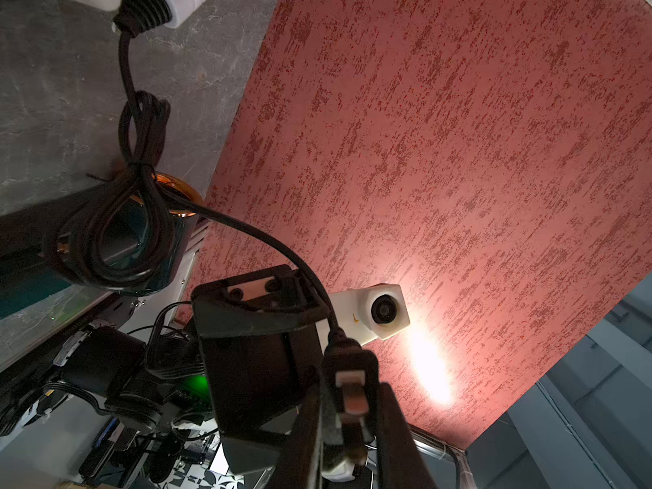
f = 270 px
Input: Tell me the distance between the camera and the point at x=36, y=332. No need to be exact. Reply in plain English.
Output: The depth of the point at x=36, y=332 is 28 cm.
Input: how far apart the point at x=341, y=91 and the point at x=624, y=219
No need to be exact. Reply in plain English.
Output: The point at x=624, y=219 lies at a distance from the point at x=341, y=91 of about 66 cm.
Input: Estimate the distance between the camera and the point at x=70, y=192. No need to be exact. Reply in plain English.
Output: The point at x=70, y=192 has a depth from the camera of 24 cm.
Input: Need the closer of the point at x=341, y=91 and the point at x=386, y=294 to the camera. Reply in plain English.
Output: Of the point at x=341, y=91 and the point at x=386, y=294, the camera is closer to the point at x=386, y=294.
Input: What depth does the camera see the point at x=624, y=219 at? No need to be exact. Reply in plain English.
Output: The photo places the point at x=624, y=219 at a depth of 54 cm.
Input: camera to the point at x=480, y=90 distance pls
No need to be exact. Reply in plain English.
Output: The estimated depth of the point at x=480, y=90 from the camera is 48 cm.
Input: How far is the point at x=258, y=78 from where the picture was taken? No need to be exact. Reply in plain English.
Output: Looking through the camera, the point at x=258, y=78 is about 51 cm away.
